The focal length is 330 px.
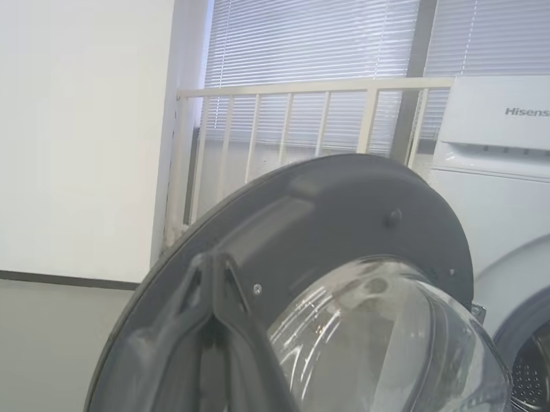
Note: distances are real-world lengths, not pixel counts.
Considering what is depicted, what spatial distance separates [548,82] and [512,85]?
0.034m

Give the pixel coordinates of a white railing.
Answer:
(322,124)

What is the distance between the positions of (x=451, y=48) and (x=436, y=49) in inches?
1.59

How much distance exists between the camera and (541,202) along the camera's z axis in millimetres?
430

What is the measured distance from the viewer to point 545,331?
0.458m

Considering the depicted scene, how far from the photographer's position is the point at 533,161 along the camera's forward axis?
0.431 m

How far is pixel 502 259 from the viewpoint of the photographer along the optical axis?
1.492ft

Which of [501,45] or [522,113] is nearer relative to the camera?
[522,113]

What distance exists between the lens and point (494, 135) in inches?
17.51

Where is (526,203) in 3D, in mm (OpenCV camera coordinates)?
(300, -3, 437)

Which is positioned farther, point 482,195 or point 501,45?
point 501,45

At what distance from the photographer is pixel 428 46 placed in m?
1.115

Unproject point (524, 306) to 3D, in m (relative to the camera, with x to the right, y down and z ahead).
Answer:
(0.310, 0.126, 0.454)

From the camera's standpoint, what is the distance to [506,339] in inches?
18.32

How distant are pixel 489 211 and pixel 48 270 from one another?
1.341 m

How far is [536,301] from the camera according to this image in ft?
1.472

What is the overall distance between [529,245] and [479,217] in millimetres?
60
